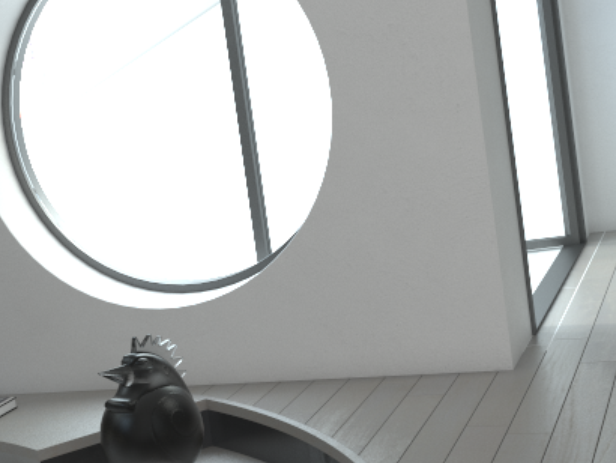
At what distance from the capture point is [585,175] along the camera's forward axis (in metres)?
7.50

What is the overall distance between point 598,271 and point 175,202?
63.6 ft

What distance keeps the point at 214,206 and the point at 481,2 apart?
20597 millimetres

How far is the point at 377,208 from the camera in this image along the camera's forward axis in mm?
4723

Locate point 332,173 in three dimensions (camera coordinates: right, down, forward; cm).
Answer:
(8, -21, 475)

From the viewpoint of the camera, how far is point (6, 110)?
211 inches

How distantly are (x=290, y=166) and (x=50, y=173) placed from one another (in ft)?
57.2

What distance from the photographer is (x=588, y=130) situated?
7457 millimetres

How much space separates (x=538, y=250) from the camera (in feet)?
23.5

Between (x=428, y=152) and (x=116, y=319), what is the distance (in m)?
1.37

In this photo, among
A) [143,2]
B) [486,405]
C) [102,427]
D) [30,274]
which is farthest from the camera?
[143,2]

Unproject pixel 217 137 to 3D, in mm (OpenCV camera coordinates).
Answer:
(-1726, -1783, 25222)

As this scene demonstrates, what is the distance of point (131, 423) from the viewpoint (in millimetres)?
3941

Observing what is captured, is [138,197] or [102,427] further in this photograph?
[138,197]

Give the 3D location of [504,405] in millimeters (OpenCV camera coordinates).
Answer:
(601, 537, 4248)

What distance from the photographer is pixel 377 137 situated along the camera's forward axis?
4681mm

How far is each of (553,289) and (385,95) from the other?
1691 millimetres

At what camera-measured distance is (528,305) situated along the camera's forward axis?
5.15m

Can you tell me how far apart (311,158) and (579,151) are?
34.8 m

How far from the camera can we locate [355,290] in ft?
15.7

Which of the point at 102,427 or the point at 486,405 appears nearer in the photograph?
the point at 102,427

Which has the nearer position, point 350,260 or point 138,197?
point 350,260

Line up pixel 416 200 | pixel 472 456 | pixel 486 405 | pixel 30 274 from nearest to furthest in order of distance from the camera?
pixel 472 456, pixel 486 405, pixel 416 200, pixel 30 274
